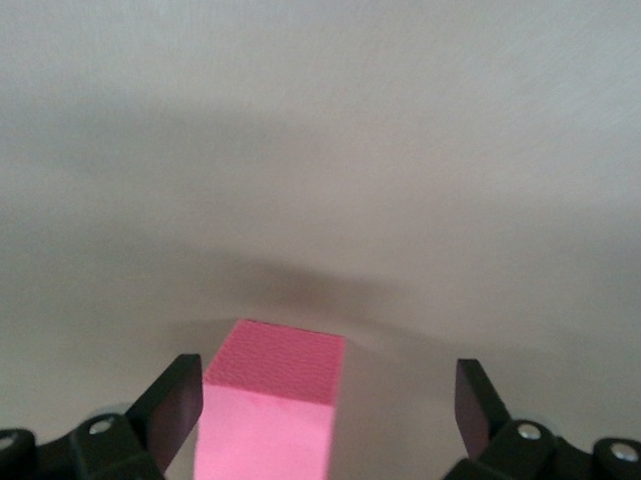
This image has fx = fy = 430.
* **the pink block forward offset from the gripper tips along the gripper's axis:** 1.5 in
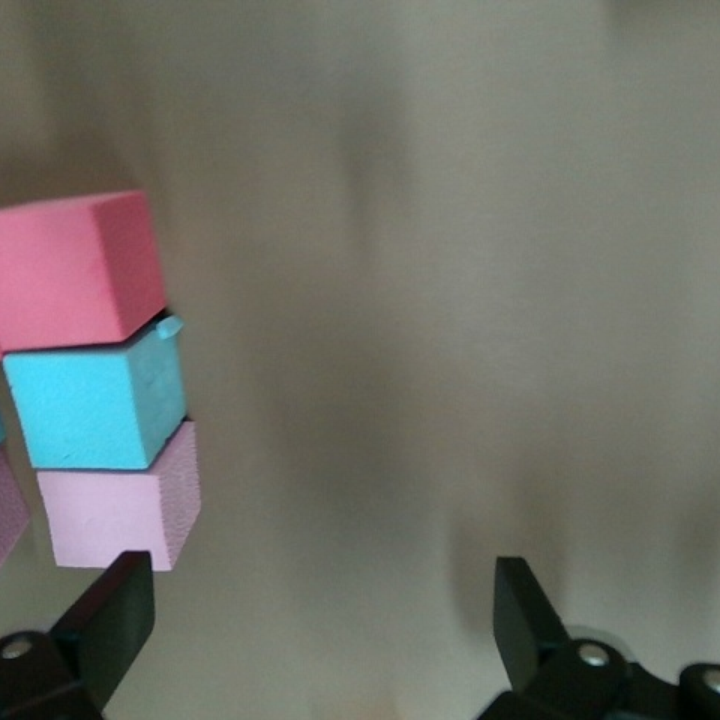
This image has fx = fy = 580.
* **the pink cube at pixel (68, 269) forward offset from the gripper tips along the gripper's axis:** 3.6 in
